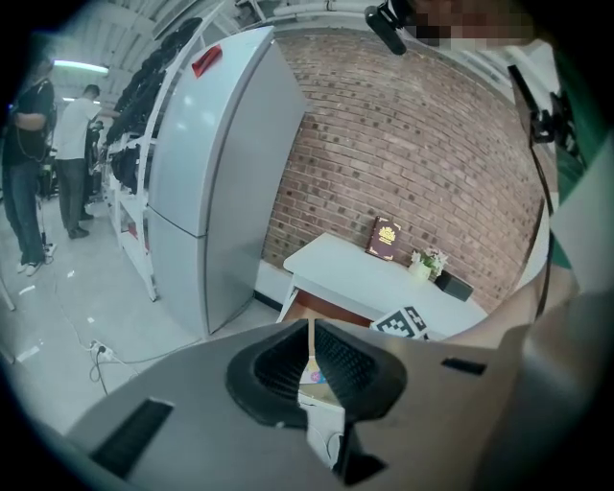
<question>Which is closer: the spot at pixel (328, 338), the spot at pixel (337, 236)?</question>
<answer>spot at pixel (328, 338)</answer>
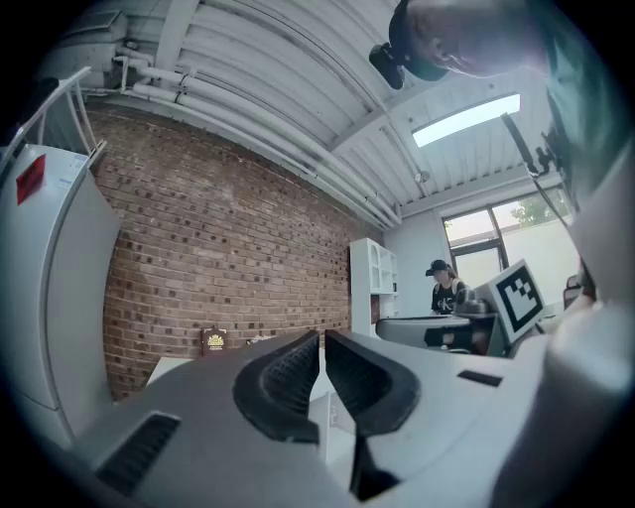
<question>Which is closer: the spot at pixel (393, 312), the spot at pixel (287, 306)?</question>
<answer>spot at pixel (287, 306)</answer>
